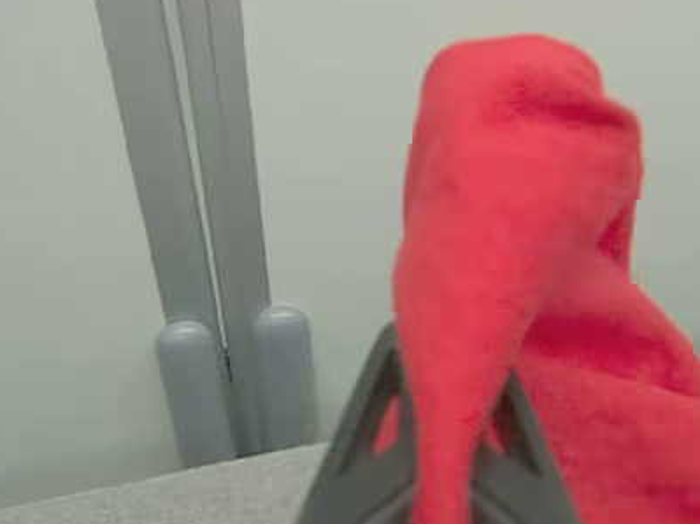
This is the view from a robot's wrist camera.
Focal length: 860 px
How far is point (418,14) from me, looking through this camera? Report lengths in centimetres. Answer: 51.3 cm
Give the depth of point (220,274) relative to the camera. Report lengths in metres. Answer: 0.585 m
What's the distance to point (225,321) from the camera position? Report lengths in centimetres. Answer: 60.7 cm
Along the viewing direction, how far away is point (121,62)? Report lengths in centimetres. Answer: 50.0 cm
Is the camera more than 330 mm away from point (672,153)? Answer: yes
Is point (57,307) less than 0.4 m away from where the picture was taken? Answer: no
